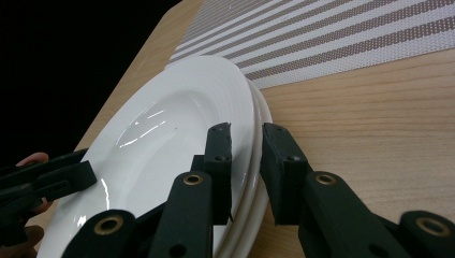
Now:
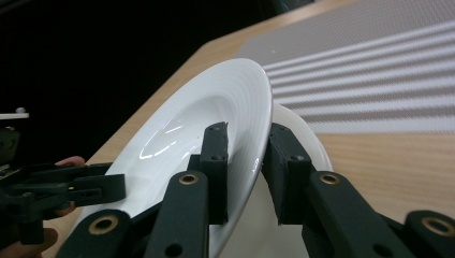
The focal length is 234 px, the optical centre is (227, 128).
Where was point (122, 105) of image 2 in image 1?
[102, 93]
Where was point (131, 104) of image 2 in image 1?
[110, 90]
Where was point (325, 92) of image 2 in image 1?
[279, 42]
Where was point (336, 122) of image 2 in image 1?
[288, 71]
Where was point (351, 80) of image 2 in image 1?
[302, 23]
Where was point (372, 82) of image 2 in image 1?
[322, 21]
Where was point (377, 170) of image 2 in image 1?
[324, 113]
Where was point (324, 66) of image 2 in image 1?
[278, 13]
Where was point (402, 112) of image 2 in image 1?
[349, 48]
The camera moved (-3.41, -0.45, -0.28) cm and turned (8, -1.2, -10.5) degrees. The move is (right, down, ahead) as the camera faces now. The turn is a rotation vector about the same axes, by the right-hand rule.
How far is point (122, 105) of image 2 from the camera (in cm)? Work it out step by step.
Match in image 1: (102, 93)
Lens distortion: small
With the camera's turn undone = (102, 93) rotated by (-8, 1.2, 10.5) degrees = (116, 105)
Parallax in x = 116 - 122 = -6 px, too small to triangulate
Estimated depth ≈ 111.8 cm
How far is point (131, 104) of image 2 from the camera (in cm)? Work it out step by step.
Match in image 1: (110, 90)
Lens distortion: small
With the camera's turn undone = (110, 90) rotated by (-8, 1.2, 10.5) degrees = (124, 103)
Parallax in x = 124 - 131 = -7 px, too small to triangulate
Estimated depth ≈ 114.4 cm
